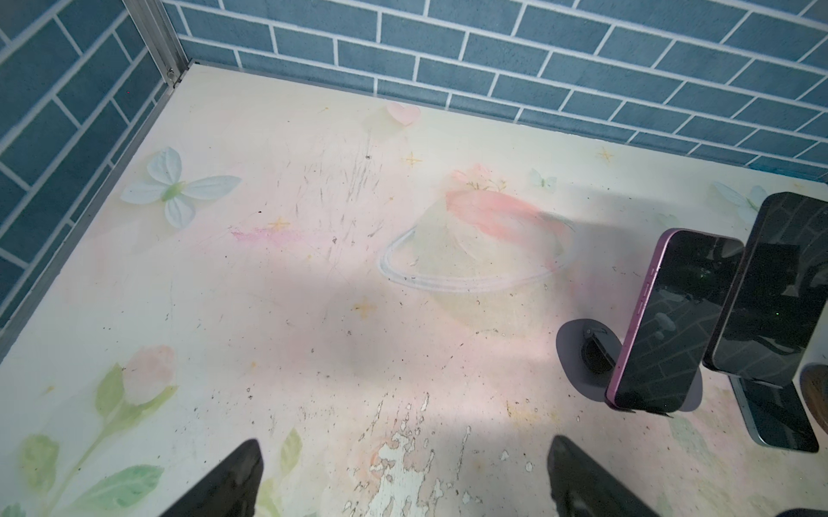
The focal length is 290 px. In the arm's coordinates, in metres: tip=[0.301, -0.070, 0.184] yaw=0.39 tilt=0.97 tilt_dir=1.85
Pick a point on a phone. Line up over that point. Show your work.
Phone: pixel (694, 264)
Going straight down, the gripper lands at: (365, 450)
Error right in the picture ≈ 0.243 m
Error up in the picture ≈ 0.118 m
Picture right, in the arm's axes = (cos(yaw), sin(yaw)) = (cos(0.39), sin(0.39)) = (0.925, 0.380)
Picture up, in the arm's axes = (-sin(yaw), cos(yaw)) = (-0.380, 0.925)
Move = error right * picture right + error up * picture up = 0.243 * (0.925, 0.380) + 0.118 * (-0.380, 0.925) = (0.180, 0.201) m
New position = tip + move = (0.301, -0.070) + (0.180, 0.201) = (0.481, 0.131) m
Length of the move = sqrt(0.180^2 + 0.201^2) = 0.270 m
Lined up already (within 0.02 m)? 0.270 >= 0.02, so no
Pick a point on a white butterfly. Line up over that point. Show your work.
White butterfly: pixel (170, 191)
Going straight down, the gripper lands at: (365, 450)
Error right in the picture ≈ -0.238 m
Error up in the picture ≈ 0.250 m
Picture right, in the arm's axes = (cos(yaw), sin(yaw)) = (cos(0.39), sin(0.39)) = (0.925, 0.380)
Picture up, in the arm's axes = (-sin(yaw), cos(yaw)) = (-0.380, 0.925)
Move = error right * picture right + error up * picture up = -0.238 * (0.925, 0.380) + 0.250 * (-0.380, 0.925) = (-0.315, 0.141) m
New position = tip + move = (0.301, -0.070) + (-0.315, 0.141) = (-0.014, 0.071) m
Length of the move = sqrt((-0.315)^2 + 0.141^2) = 0.345 m
Lined up already (within 0.02 m)? 0.345 >= 0.02, so no
